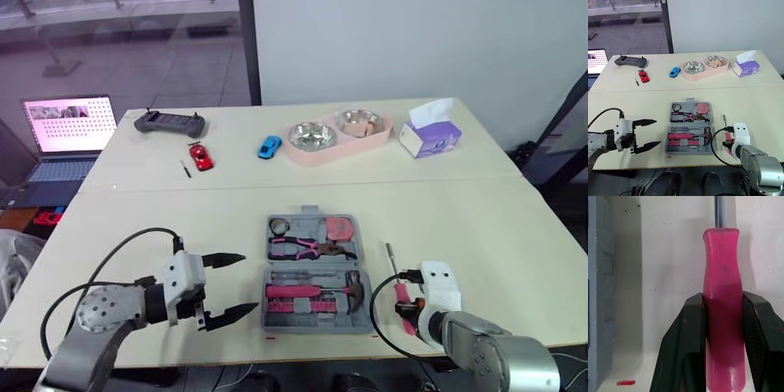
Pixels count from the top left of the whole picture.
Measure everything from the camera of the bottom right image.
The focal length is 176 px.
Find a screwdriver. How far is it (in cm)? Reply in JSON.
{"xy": [721, 256], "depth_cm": 8.7}
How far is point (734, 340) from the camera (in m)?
0.085
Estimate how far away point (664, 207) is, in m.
0.106
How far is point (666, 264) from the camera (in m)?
0.105
